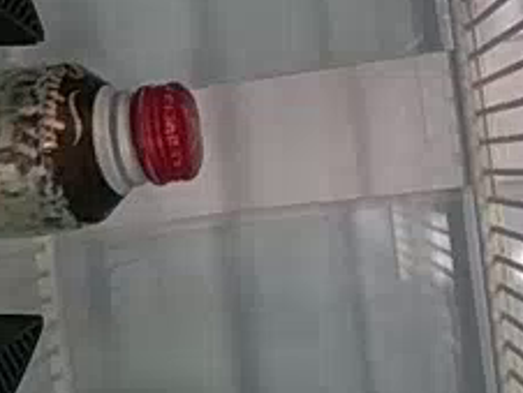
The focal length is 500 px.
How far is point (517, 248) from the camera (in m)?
0.28
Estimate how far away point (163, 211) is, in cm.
33.2
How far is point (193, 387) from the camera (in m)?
0.35
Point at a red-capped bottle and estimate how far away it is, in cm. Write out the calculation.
Position in the image: (8, 153)
Edges: (10, 70), (28, 233)
Apparent size = √((28 - 10)² + (233 - 70)²) = 164 px
Real size ≈ 6.0 cm
Distance = focal length × real size / apparent size = 500 × 6.0 / 164 = 18.3 cm
